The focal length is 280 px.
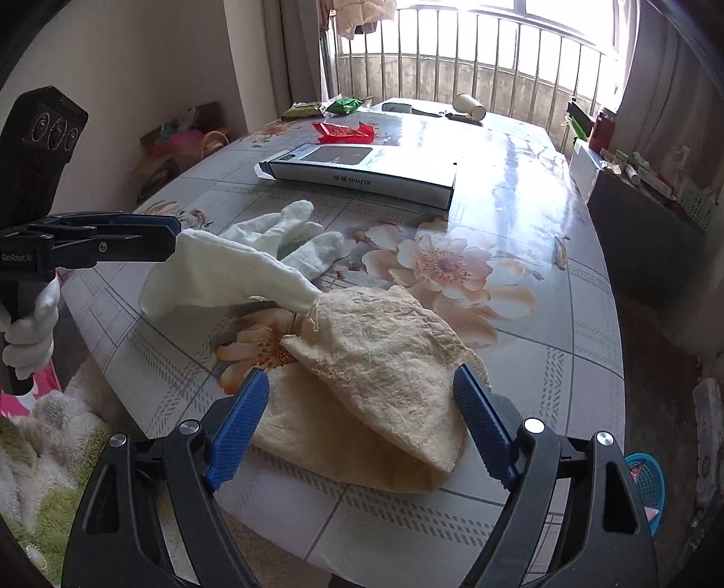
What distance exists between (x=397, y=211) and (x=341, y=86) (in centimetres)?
247.6

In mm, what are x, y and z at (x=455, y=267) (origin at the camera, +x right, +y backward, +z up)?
(68, -186, 22)

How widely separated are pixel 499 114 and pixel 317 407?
2.250 metres

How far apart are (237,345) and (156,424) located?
76 millimetres

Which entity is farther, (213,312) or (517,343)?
(213,312)

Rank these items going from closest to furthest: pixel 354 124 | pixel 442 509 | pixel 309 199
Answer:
pixel 442 509
pixel 309 199
pixel 354 124

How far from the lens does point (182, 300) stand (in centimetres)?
16.9

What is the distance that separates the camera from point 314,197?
256 mm

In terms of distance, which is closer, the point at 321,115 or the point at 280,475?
the point at 280,475

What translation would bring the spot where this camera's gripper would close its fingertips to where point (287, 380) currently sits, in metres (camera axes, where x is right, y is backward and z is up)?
(-0.037, -0.003, -0.004)

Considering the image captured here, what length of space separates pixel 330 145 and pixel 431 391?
284 mm

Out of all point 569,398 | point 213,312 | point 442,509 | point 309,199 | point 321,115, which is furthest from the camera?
point 321,115

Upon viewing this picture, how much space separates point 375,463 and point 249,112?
53.58 inches

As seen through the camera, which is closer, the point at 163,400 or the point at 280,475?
the point at 280,475

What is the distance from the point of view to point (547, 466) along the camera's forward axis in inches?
1.96

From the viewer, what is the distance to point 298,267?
17.9cm

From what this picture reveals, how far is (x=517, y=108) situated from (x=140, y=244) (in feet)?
7.397

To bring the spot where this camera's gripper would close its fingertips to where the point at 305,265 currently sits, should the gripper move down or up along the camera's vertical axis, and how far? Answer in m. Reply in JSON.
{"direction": "up", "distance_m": 0.059}

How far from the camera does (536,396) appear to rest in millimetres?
121

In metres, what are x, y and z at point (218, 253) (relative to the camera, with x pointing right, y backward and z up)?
(-0.084, -0.149, 0.027)

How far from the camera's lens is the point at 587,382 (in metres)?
0.120

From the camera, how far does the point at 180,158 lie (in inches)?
35.89

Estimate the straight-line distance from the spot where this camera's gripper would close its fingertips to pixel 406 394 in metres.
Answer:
0.031

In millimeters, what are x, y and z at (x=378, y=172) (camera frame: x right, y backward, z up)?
(17, -227, 111)

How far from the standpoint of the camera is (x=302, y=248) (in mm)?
188

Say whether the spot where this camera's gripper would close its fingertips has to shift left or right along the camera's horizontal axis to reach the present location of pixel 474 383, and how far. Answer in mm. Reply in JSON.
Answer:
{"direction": "right", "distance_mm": 42}

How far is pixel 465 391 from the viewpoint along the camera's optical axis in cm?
9.7
